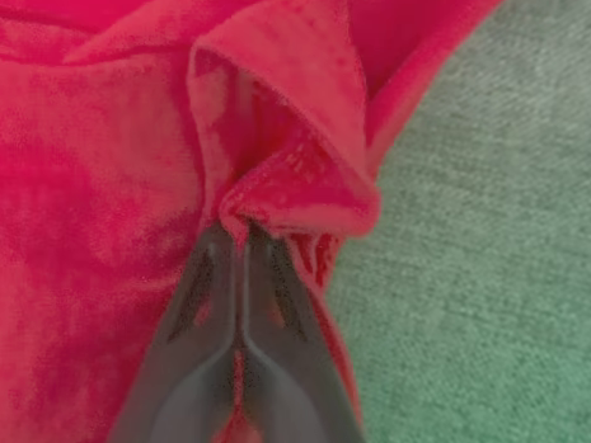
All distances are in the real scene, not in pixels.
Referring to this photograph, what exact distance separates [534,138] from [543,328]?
0.092 ft

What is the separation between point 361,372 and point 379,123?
39 mm

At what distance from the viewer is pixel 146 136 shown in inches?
3.73

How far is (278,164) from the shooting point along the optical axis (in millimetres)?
91

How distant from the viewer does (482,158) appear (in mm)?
96

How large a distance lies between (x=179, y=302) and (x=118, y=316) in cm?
2.6

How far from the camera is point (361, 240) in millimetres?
98

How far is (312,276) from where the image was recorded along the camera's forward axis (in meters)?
0.093

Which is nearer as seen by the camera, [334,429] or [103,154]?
[334,429]

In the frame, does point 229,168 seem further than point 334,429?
Yes

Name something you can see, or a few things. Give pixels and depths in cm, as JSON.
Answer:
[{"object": "red hem", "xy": [296, 97], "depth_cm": 8.4}]

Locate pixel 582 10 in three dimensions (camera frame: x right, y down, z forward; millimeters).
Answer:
(42, -31, 92)

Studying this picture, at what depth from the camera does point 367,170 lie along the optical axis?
0.091 meters

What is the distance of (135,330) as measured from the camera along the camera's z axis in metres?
0.102

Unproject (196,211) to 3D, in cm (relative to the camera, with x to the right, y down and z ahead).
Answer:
(-1.6, -0.1, 9.8)

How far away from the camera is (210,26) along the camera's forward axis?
8.8 centimetres

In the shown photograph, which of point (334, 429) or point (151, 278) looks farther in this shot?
point (151, 278)
